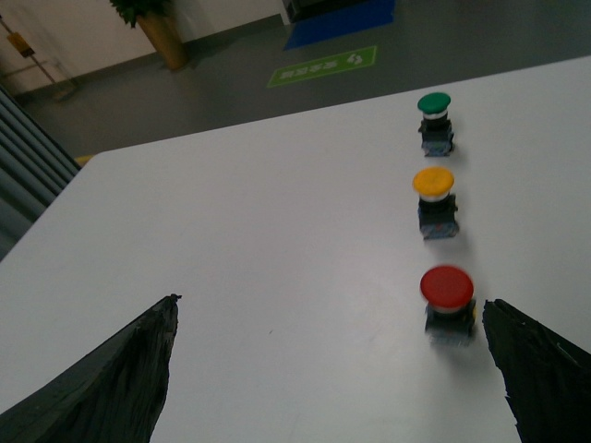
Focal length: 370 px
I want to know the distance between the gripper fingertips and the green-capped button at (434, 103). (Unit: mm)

412

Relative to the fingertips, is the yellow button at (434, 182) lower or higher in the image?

higher

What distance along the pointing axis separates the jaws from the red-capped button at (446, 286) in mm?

147

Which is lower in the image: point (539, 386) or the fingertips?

point (539, 386)

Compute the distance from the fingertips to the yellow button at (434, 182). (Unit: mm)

300

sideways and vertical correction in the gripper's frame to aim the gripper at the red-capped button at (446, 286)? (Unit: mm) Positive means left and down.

-108, 113

